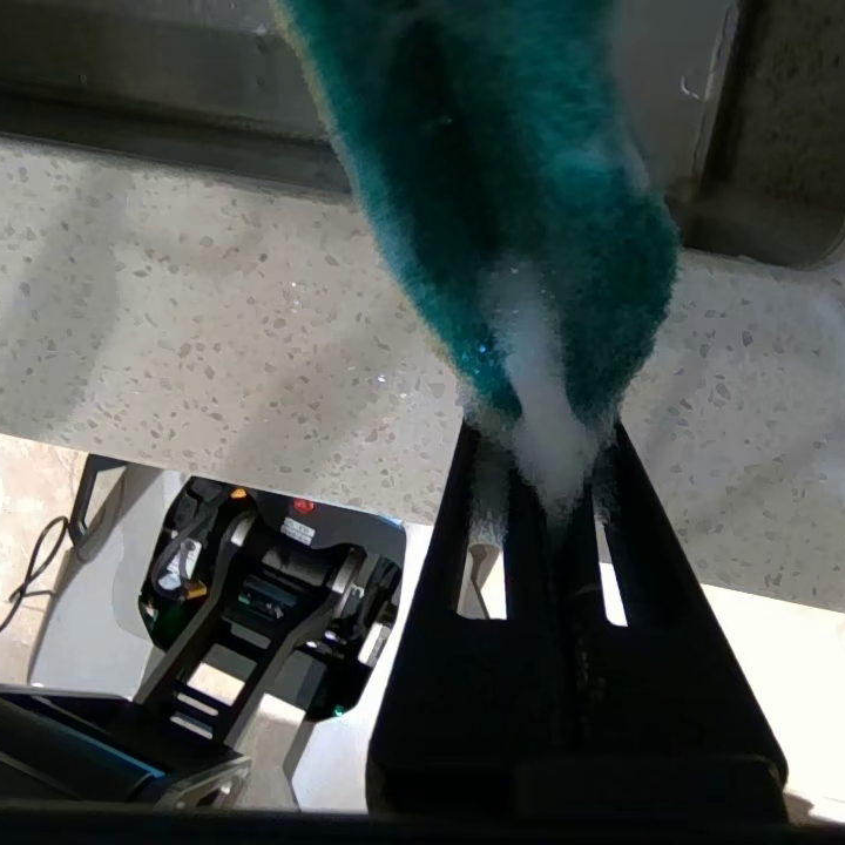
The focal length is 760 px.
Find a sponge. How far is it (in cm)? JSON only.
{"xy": [511, 200], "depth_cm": 8.6}
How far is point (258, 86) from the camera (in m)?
0.43
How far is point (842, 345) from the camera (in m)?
0.22
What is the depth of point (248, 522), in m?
1.05
